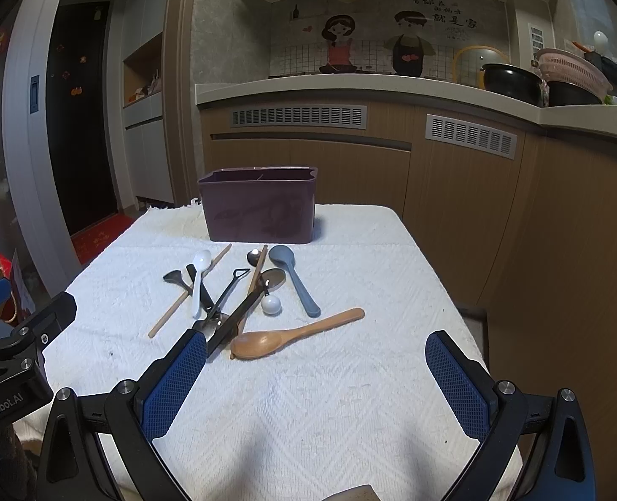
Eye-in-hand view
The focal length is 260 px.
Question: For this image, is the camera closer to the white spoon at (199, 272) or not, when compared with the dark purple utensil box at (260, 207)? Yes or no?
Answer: Yes.

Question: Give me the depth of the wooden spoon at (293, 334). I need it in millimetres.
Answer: 249 millimetres.

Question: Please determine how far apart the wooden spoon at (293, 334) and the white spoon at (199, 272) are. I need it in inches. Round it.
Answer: 7 inches.

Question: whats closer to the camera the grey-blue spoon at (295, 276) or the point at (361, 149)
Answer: The grey-blue spoon at (295, 276).

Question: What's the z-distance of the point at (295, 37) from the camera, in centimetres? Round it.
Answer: 118 centimetres.

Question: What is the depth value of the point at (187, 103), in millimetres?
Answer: 962 millimetres.

